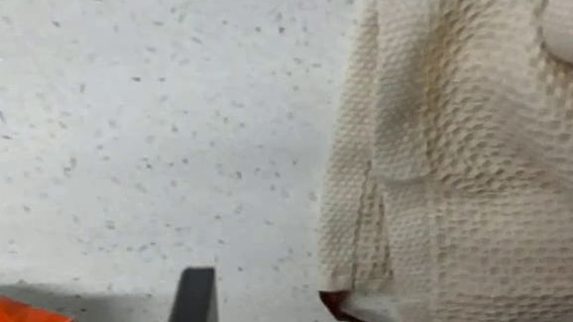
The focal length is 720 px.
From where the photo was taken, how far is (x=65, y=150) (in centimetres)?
29.1

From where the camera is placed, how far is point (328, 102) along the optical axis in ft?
0.929

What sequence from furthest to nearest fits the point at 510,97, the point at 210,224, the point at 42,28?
the point at 210,224
the point at 42,28
the point at 510,97

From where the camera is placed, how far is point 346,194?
29.3 cm

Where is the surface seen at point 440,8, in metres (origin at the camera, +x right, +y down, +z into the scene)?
(0.052, -0.051, 0.248)

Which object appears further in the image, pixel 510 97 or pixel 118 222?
pixel 118 222

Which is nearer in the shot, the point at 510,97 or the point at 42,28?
the point at 510,97

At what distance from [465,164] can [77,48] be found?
153 millimetres

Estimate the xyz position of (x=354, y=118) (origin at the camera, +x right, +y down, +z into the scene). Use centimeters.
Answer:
(2.6, -1.6, 28.0)

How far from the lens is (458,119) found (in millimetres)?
275

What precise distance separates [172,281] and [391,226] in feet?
0.322

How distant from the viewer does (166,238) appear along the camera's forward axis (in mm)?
307

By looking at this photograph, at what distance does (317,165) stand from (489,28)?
3.30 inches

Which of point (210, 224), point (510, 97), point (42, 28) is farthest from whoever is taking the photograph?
point (210, 224)

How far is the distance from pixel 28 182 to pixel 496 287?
0.196 m

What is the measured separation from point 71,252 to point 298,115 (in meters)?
0.116

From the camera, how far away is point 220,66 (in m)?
0.278

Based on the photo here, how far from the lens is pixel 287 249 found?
30.8 cm

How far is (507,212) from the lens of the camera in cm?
28.4

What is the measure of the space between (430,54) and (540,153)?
0.168 ft

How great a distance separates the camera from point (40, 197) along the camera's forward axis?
0.983 feet

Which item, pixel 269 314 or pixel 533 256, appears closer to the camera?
pixel 533 256

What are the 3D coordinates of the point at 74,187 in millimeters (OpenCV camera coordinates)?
(-87, 11, 298)
